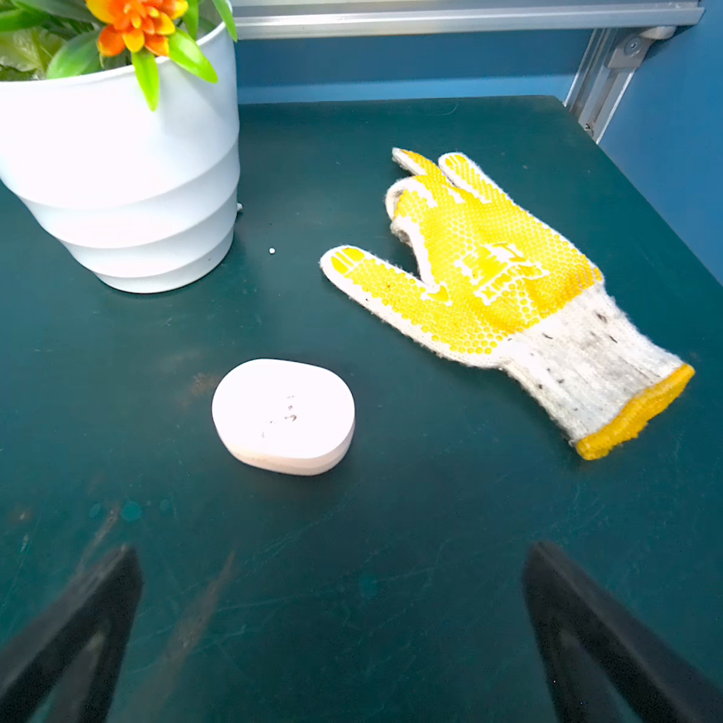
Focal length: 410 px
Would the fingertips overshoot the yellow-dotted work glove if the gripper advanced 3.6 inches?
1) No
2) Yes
1) No
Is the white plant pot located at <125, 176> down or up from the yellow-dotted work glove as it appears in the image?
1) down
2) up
2) up
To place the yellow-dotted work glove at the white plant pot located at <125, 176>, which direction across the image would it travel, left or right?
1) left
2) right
1) left
